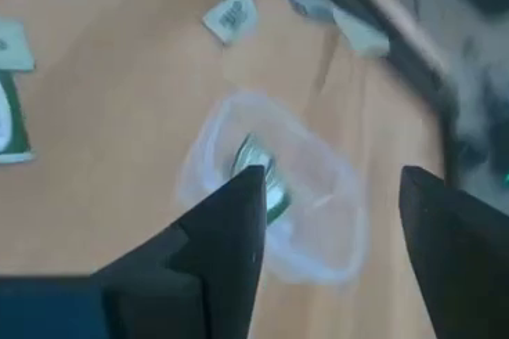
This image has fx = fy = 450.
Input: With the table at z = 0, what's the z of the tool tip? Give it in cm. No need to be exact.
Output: 18
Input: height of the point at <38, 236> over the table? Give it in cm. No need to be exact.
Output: 0
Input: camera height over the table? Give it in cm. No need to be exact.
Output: 24
